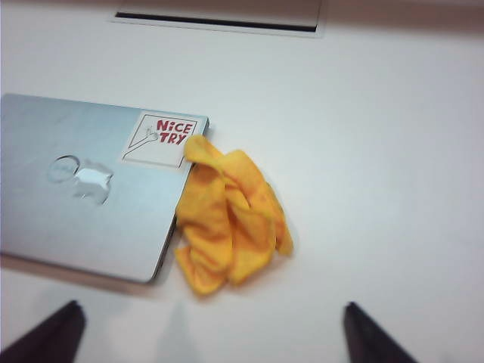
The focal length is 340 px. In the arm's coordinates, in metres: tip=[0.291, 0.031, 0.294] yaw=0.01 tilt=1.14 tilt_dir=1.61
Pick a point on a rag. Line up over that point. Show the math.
Rag: at (227, 224)
Going straight down, the gripper lands: below the image
Offset right in the image ≈ -0.026 m
Offset up in the image ≈ 0.140 m
Image right, in the arm's axes = (cos(yaw), sin(yaw)) = (cos(0.01), sin(0.01)) = (1.000, 0.010)
Image up, in the arm's axes = (-sin(yaw), cos(yaw)) = (-0.010, 1.000)
Move = offset right * image right + offset up * image up = -0.026 * (1.000, 0.010) + 0.140 * (-0.010, 1.000) = (-0.027, 0.140) m
Target = tip + move = (0.291, 0.031) + (-0.027, 0.140) = (0.264, 0.171) m
Distance to move = sqrt((-0.027)^2 + 0.140^2) = 0.143 m
Already lined up (within 0.02 m)? 0.143 >= 0.02, so no
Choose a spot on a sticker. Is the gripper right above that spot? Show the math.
Sticker: at (162, 138)
Going straight down, the gripper lands: below the image
Offset right in the image ≈ -0.119 m
Offset up in the image ≈ 0.271 m
Image right, in the arm's axes = (cos(yaw), sin(yaw)) = (cos(0.01), sin(0.01)) = (1.000, 0.010)
Image up, in the arm's axes = (-sin(yaw), cos(yaw)) = (-0.010, 1.000)
Move = offset right * image right + offset up * image up = -0.119 * (1.000, 0.010) + 0.271 * (-0.010, 1.000) = (-0.122, 0.270) m
Target = tip + move = (0.291, 0.031) + (-0.122, 0.270) = (0.169, 0.301) m
Distance to move = sqrt((-0.122)^2 + 0.270^2) = 0.296 m
Lined up (within 0.02 m)? 0.296 >= 0.02, so no
